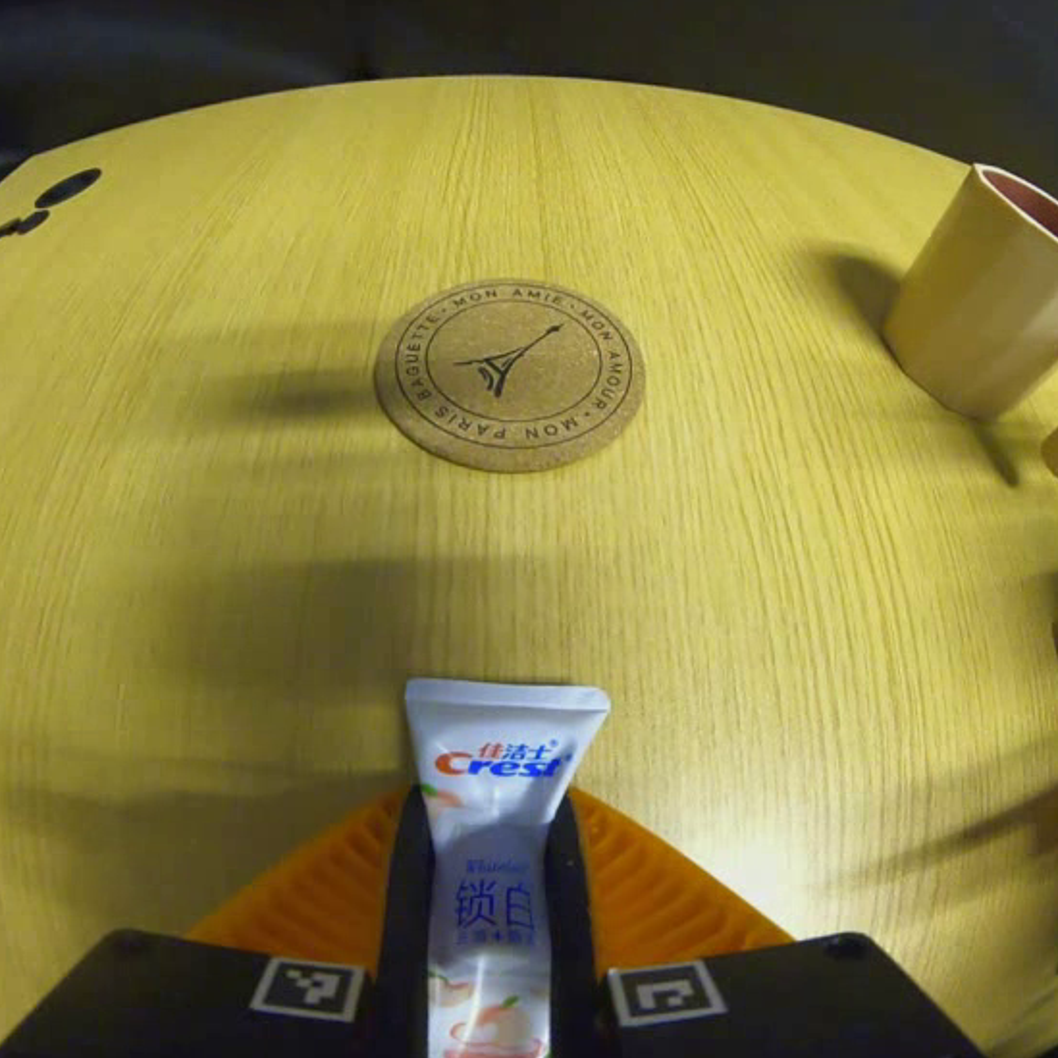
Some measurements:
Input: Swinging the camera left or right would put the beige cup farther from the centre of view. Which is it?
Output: Left
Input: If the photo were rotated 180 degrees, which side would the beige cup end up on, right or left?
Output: Left
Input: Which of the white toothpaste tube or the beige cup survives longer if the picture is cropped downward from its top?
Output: The white toothpaste tube
